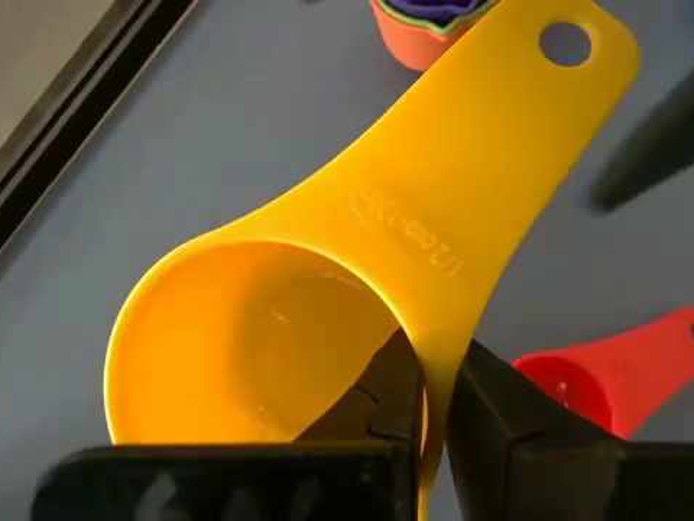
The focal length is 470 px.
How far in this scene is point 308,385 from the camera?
127mm

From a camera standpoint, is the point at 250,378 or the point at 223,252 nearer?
the point at 223,252

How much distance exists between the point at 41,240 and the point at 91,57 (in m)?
0.13

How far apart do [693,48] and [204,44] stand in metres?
0.32

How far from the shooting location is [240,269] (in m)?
0.11

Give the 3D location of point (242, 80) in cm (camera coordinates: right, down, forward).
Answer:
(-7.2, -12.4, 33.2)

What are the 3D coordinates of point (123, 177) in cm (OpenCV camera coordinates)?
(-15.3, -5.7, 33.6)

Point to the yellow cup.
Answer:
[356, 291]

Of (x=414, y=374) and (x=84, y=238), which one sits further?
(x=84, y=238)

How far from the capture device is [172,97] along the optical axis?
13.51 inches

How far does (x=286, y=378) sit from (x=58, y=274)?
0.27 metres

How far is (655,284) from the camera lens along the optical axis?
238 millimetres

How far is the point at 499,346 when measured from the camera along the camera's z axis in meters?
0.25

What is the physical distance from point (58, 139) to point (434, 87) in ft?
1.10

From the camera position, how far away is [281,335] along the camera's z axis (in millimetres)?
128

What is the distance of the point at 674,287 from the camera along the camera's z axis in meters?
0.23

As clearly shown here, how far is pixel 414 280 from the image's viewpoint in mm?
83

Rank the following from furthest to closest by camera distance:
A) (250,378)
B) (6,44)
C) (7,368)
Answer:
(6,44)
(7,368)
(250,378)
